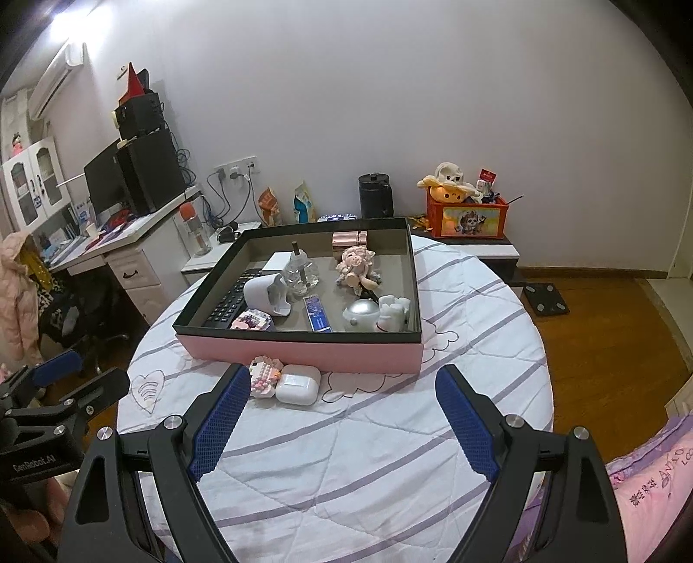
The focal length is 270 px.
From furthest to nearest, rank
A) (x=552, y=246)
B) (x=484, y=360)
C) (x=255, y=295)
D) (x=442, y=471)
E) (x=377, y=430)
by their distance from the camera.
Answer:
(x=552, y=246)
(x=255, y=295)
(x=484, y=360)
(x=377, y=430)
(x=442, y=471)

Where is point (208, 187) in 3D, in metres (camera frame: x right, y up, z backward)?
(-0.700, 0.575, -1.195)

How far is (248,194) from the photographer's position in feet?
3.92

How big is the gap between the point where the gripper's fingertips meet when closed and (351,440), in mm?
119

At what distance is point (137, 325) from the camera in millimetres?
1510

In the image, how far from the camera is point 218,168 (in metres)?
1.13

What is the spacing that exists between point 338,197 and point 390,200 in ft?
0.92

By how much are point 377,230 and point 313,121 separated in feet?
2.91

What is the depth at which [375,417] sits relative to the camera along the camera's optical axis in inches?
8.79

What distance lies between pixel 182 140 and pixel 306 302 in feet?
4.36

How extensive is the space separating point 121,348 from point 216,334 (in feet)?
5.92

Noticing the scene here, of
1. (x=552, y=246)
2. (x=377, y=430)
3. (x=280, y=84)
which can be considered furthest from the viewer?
(x=552, y=246)

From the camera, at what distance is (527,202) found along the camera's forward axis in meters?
1.07

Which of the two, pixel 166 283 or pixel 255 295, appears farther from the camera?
pixel 166 283

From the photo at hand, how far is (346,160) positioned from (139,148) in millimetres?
948

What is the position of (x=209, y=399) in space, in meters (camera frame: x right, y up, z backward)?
(-0.047, -0.037, -0.082)

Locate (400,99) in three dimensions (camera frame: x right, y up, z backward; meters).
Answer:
(0.246, 0.823, -0.875)

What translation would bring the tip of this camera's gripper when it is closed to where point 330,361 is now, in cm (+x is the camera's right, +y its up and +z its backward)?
(-1.2, -2.7, -12.8)

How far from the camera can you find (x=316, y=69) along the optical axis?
0.81 metres

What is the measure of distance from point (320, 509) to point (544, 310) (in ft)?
4.77

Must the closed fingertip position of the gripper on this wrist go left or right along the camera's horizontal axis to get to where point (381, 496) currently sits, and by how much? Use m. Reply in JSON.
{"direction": "right", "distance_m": 0.030}

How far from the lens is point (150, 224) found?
2.875ft

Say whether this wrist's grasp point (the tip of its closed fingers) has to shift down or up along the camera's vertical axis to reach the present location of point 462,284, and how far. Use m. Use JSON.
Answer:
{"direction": "up", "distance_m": 0.053}

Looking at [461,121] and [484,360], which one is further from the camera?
[461,121]

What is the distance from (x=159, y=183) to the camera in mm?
938

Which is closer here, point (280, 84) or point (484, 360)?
point (484, 360)

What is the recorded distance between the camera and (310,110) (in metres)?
0.94
